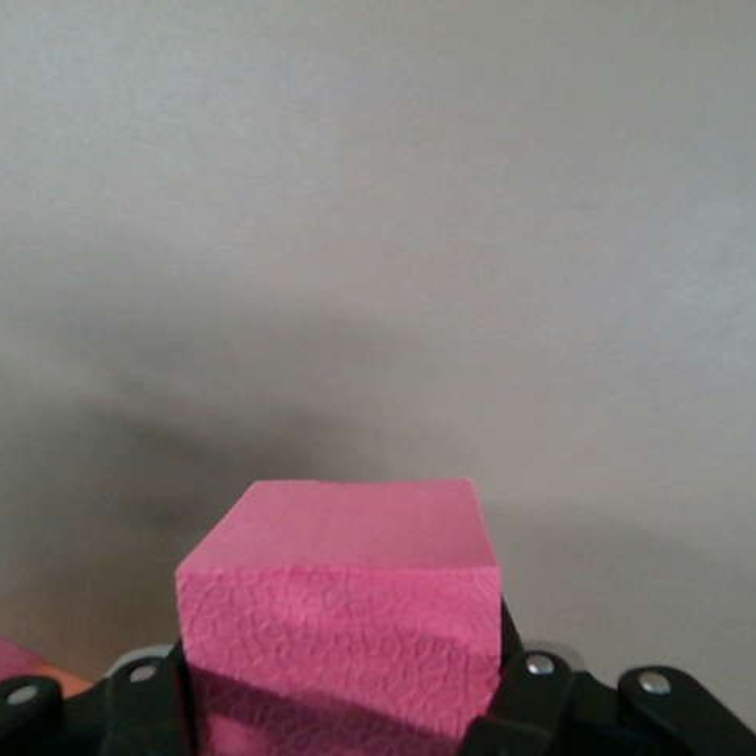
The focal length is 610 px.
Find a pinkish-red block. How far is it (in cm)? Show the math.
Position in the image: (340, 602)
Endpoints: (180, 618), (500, 618)
Size in pixels = 500 − 180 = 320 px
Physical size ≈ 6.1 cm
Depth = focal length × physical size / size in pixels = 610 × 6.1 / 320 = 11.6 cm
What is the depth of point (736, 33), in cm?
22.9
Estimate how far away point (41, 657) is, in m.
0.311
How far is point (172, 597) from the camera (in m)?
0.295
